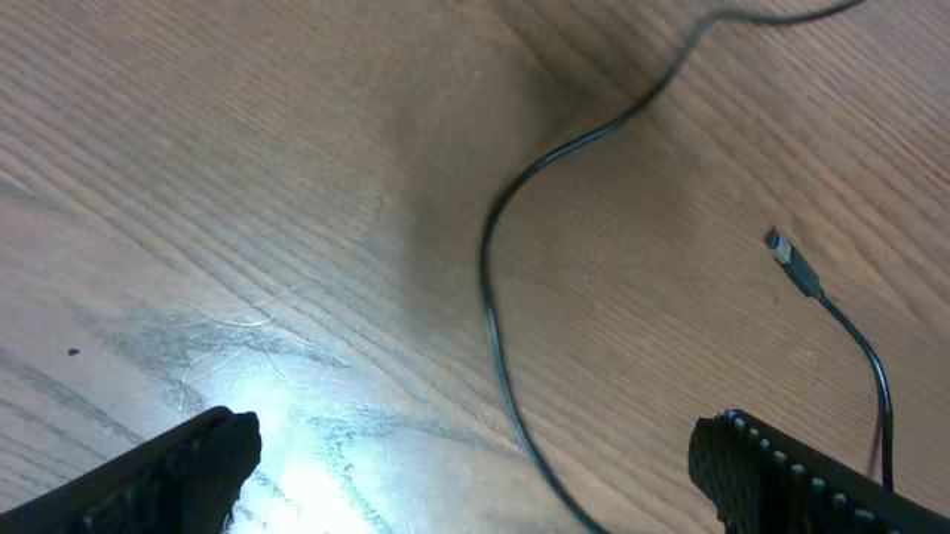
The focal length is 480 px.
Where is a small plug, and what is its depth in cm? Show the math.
Location: (787, 254)
Endpoints: (768, 232), (820, 297)
Size in the image = √((820 − 768)² + (297 − 232)²) = 83 px
Real size ≈ 5.1 cm
Depth = focal length × real size ÷ size in the image = 480 × 5.1 ÷ 83 = 29.5 cm
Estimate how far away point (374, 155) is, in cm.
23.9
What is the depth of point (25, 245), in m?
0.214
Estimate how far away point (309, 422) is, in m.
0.234
